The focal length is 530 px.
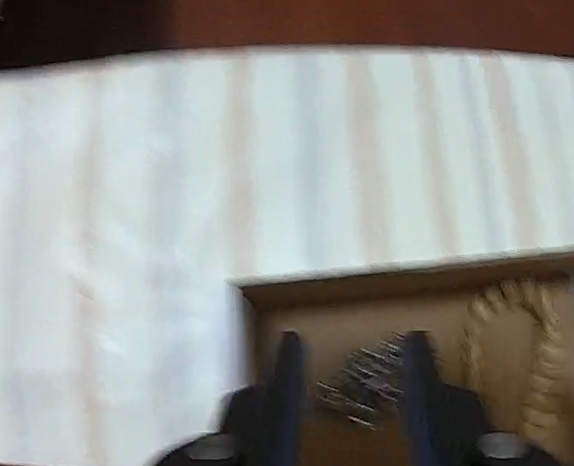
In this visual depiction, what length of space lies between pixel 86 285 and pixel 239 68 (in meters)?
0.14

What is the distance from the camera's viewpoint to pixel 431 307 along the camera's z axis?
0.807ft

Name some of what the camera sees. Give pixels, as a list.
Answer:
- chain [363,387]

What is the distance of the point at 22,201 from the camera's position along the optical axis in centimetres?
25.5

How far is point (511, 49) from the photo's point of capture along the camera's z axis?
800mm

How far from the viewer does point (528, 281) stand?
0.810ft

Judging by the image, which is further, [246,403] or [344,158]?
[344,158]

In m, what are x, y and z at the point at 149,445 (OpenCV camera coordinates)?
(-0.067, 0.101, 0.230)

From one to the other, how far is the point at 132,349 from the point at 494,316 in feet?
0.58

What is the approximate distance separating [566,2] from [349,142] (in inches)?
33.54

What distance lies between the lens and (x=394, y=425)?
0.766ft

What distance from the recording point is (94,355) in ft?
0.79

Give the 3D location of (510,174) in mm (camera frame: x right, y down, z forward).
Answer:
(121, -31, 265)

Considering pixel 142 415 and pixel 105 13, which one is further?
pixel 105 13

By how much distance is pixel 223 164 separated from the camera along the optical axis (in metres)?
0.26

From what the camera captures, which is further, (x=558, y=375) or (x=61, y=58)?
(x=61, y=58)

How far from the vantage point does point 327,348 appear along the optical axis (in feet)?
0.79

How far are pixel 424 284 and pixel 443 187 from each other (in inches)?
2.57
